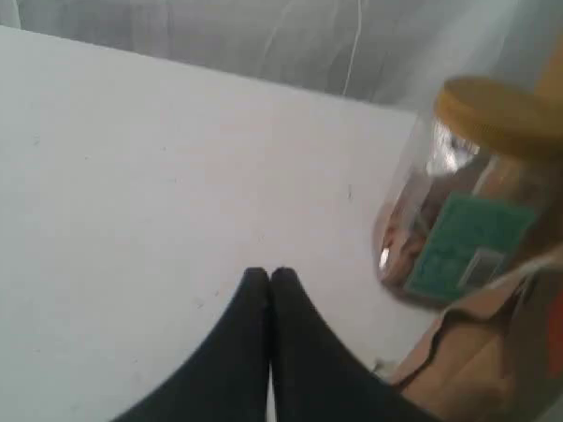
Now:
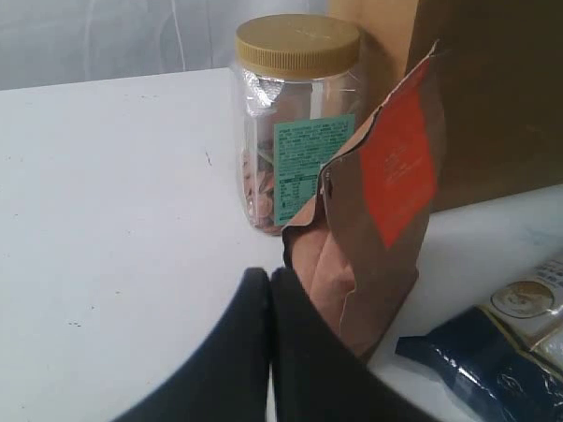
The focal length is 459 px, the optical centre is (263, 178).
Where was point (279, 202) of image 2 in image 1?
[419, 268]
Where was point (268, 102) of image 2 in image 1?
[454, 167]
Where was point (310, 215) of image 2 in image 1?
[490, 310]
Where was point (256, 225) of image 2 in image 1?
[383, 280]
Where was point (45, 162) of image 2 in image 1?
[203, 141]
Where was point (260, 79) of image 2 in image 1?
[454, 139]
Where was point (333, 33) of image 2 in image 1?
[546, 121]
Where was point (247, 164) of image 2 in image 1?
[396, 215]
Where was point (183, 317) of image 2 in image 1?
hidden
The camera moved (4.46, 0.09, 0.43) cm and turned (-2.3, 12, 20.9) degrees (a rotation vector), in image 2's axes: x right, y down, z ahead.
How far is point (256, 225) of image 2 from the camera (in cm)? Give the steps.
In image 1: (383, 280)
Lens distortion: small
Corrected for the turn = (383, 280) rotated by (2.3, -12, -20.9) degrees = (309, 227)
Parallax in x = 309 - 256 = 53 px
Pixels from centre = 309 - 263 = 46 px
Depth = (focal length * move right - pixels from centre * move ahead) / parallax = (459 * 4.46 - 46 * 0.43) / 53 = (2047.14 - 19.78) / 53 = 2027.36 / 53 = 38.3 cm
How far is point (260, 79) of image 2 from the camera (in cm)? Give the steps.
In image 1: (454, 139)
Lens distortion: small
Corrected for the turn = (454, 139) rotated by (2.3, -12, -20.9) degrees = (324, 78)
Parallax in x = 324 - 260 = 64 px
Pixels from centre = 324 - 263 = 61 px
Depth = (focal length * move right - pixels from centre * move ahead) / parallax = (459 * 4.46 - 61 * 0.43) / 64 = (2047.14 - 26.23) / 64 = 2020.91 / 64 = 31.6 cm
